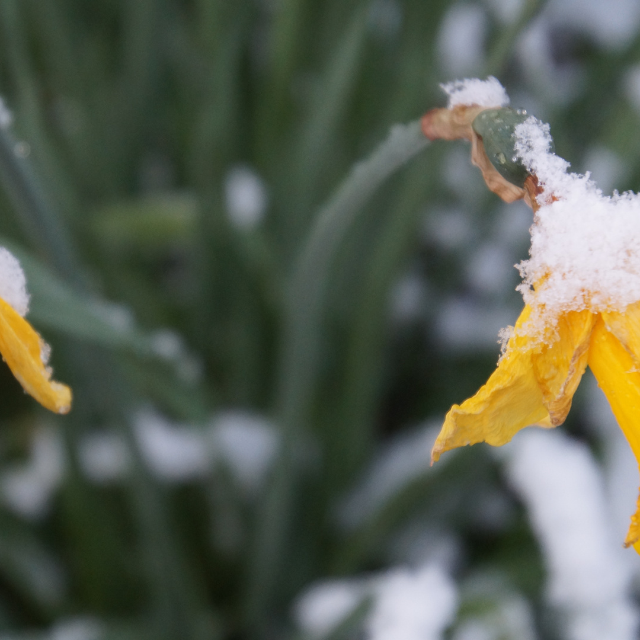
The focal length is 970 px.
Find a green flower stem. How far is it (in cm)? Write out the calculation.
Location: (309, 354)
Opposite edges: (247, 621), (397, 125)
Span in the image = sqrt((397 - 247)**2 + (621 - 125)**2) = 518 px
Actual span ~ 7.5 cm
Depth = focal length * actual span / span in the image = 970 * 7.5 / 518 = 14.0 cm
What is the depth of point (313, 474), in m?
0.208
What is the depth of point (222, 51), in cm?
16.5
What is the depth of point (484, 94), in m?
0.094
